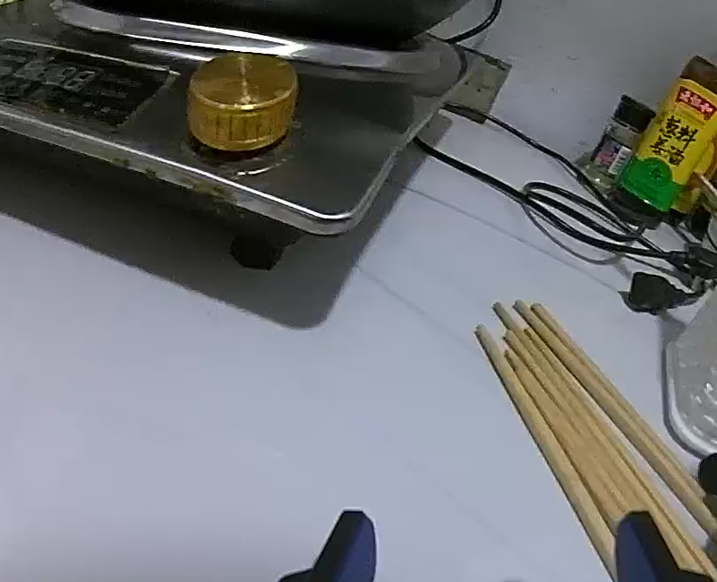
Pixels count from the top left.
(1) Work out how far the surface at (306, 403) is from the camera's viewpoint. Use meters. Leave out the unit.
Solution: 0.196
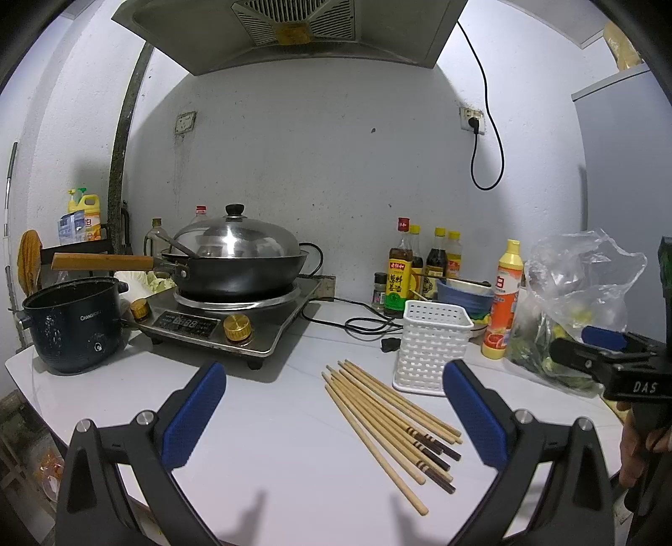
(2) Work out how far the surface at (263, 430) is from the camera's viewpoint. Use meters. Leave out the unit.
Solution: 0.261
